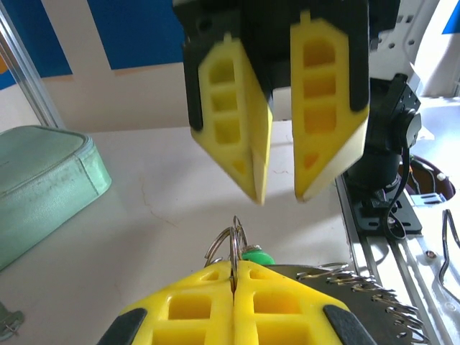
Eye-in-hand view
How far left or right should I steer the arm to line up with the mint-green fabric box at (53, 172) in cm?
left: 25.3 cm
How much farther forward along the gripper's axis is the mint-green fabric box than the fingertips in cm?
28.4 cm
